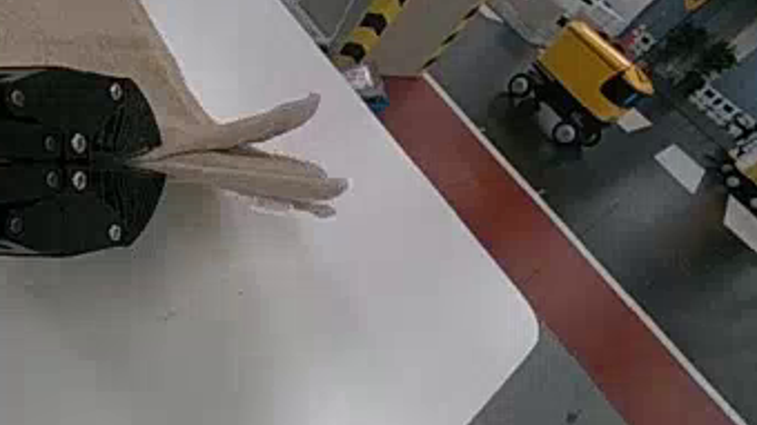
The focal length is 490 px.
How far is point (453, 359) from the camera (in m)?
0.34
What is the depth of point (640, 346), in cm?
224.2
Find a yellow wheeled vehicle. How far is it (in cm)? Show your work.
Position in the image: (584, 83)
Edge pixels: (545, 49), (613, 123)
Size in the image = √((613 − 545)² + (123 − 49)²) = 100 px
Real size ≈ 74.8 cm
Distance = focal length × real size ÷ size in the image = 490 × 74.8 ÷ 100 = 366.5 cm
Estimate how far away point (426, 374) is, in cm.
32.0
